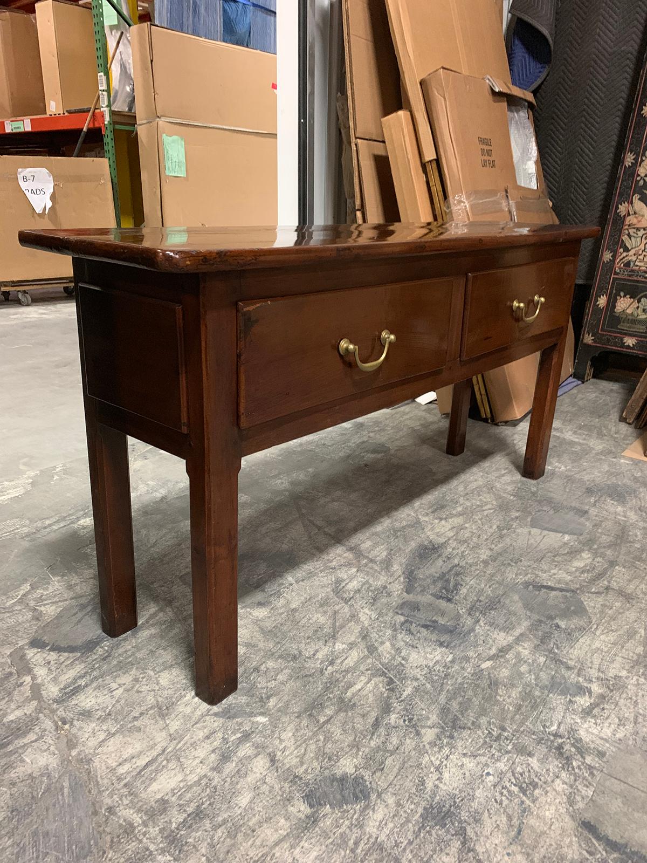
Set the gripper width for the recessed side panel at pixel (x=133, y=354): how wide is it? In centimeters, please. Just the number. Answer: 23
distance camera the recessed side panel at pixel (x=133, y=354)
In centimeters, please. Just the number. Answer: 184
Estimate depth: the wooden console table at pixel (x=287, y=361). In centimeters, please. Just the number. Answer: 184
